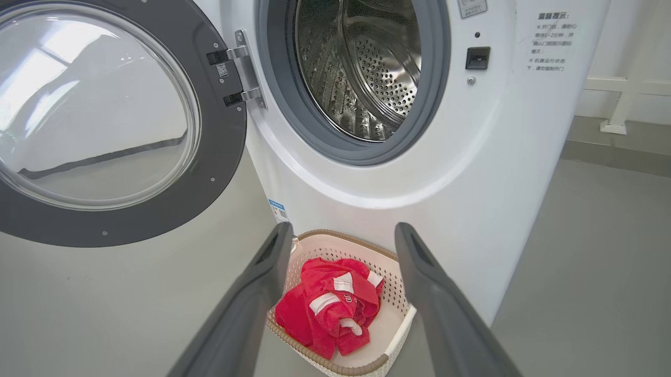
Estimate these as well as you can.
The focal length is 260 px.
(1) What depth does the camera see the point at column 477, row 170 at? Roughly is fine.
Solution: 31 cm
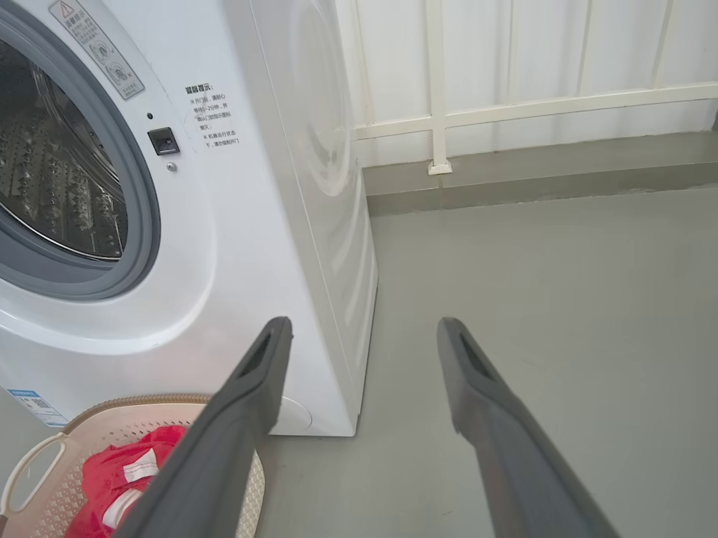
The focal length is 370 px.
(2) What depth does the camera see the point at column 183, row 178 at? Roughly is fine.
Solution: 34 cm
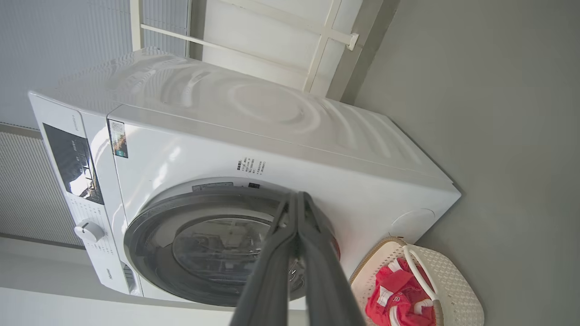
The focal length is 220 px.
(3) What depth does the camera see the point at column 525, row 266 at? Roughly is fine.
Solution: 35 cm
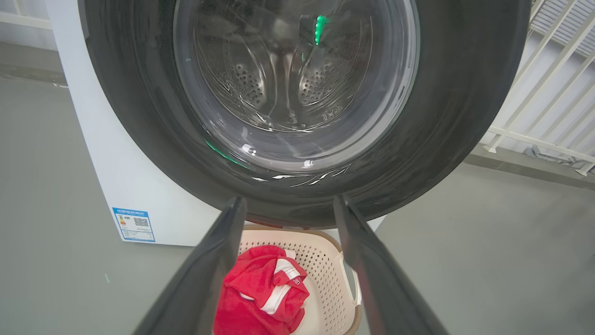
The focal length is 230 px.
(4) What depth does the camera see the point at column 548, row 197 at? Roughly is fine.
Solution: 148 cm
